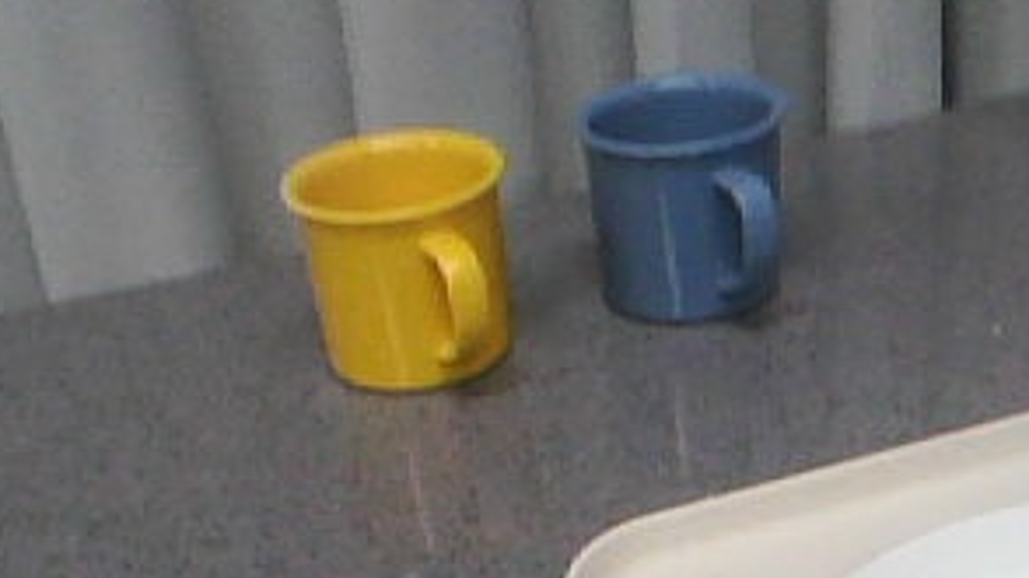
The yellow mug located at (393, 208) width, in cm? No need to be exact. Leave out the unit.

7

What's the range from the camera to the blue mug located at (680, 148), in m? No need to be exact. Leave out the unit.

0.59

